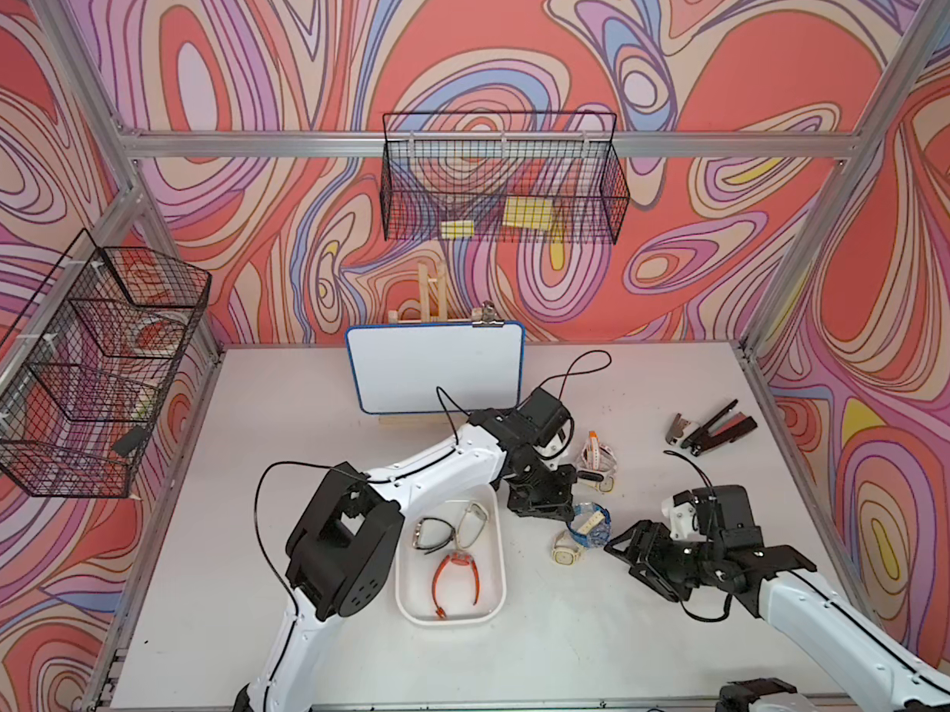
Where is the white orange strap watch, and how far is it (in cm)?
(595, 455), 98.7 cm
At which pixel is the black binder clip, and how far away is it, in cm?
(487, 321), 92.1 cm
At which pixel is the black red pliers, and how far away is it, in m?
(728, 424), 1.075 m
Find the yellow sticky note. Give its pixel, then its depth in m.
(527, 212), 0.911 m
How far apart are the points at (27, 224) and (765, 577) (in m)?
0.989
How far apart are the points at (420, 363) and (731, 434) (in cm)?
59.3
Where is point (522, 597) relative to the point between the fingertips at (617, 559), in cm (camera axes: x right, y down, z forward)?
-14.1, 6.7, 2.8
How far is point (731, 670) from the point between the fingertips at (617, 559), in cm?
21.6
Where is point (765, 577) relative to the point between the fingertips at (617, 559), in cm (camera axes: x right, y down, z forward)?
8.0, -5.6, -26.6
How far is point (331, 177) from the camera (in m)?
0.975
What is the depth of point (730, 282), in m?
1.149
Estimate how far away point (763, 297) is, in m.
1.183
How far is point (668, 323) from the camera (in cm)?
123.7
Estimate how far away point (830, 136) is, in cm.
91.0
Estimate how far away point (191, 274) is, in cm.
86.6
